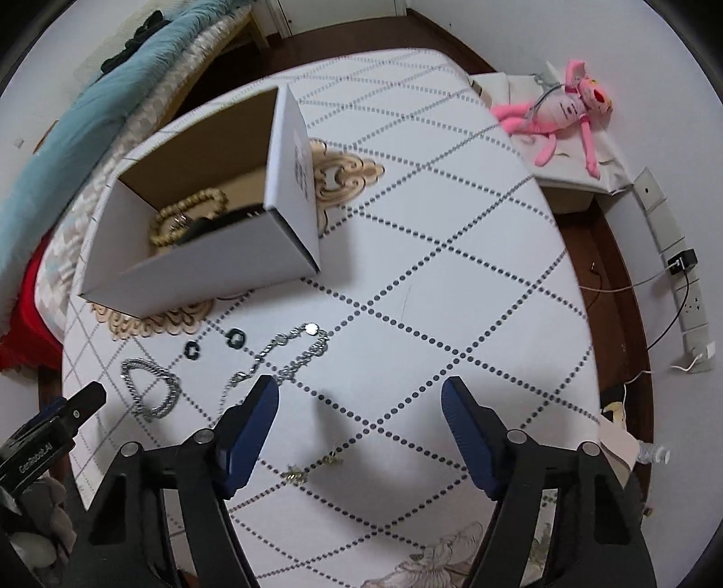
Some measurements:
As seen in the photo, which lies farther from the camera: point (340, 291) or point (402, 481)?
point (340, 291)
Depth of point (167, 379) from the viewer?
169 mm
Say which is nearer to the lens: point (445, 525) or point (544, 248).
point (445, 525)
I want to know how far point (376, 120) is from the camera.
203 mm
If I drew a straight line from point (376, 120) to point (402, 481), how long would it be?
267 mm
